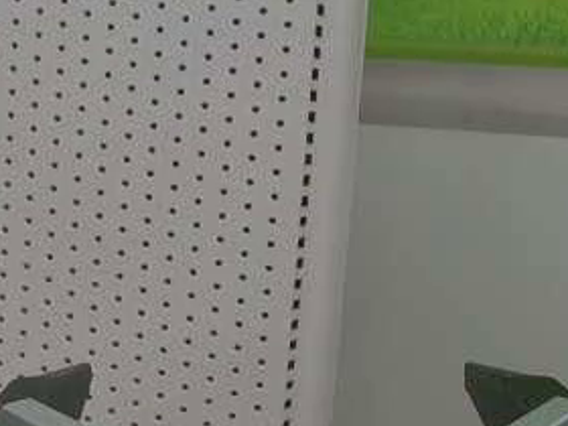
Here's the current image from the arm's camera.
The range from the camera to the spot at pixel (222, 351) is 54.4 centimetres.
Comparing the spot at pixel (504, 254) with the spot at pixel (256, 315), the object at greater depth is the spot at pixel (504, 254).
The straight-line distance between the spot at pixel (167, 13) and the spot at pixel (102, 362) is 24.4 centimetres.
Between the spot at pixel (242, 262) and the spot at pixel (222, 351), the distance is 6.3 centimetres.
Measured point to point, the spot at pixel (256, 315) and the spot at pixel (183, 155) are 11.8 centimetres apart.
